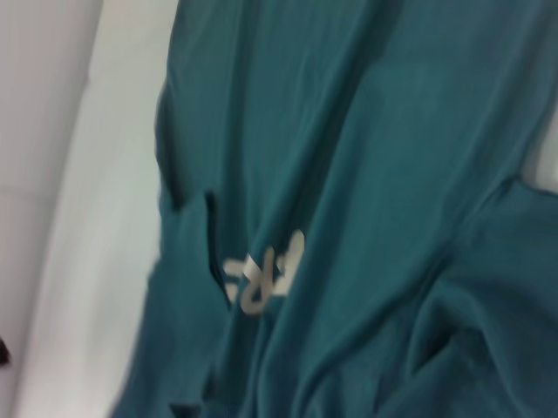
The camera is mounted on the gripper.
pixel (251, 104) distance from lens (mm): 495
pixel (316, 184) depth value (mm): 377
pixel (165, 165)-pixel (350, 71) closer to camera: pixel (350, 71)
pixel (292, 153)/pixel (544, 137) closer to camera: pixel (544, 137)
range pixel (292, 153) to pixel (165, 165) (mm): 214
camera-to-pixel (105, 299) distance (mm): 666
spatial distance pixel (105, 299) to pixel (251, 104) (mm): 333
